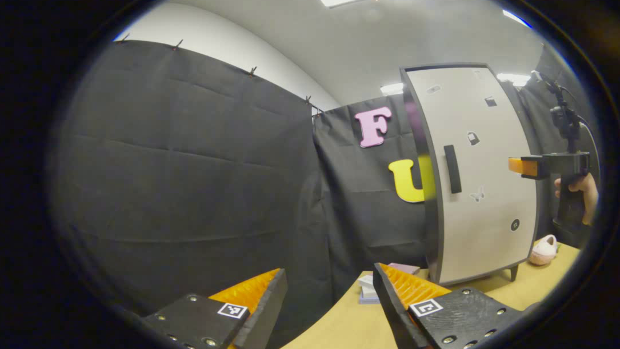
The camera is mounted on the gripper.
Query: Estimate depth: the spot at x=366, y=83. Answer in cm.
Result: Roughly 287.1 centimetres.
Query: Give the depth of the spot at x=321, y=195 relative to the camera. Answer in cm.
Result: Roughly 131.4 centimetres.
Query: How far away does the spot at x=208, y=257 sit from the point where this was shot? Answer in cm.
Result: Roughly 60.6 centimetres.
